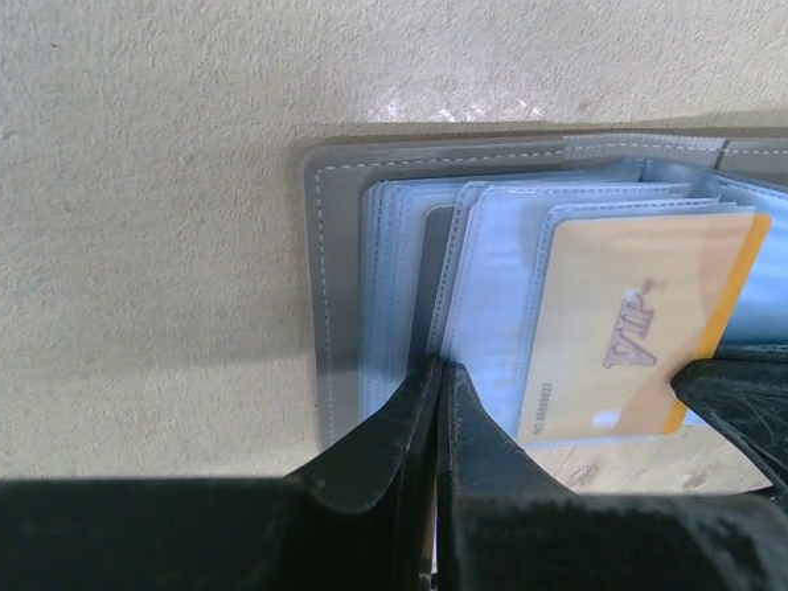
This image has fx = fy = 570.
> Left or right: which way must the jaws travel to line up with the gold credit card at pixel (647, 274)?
Right.
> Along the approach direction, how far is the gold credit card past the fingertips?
0.9 cm.
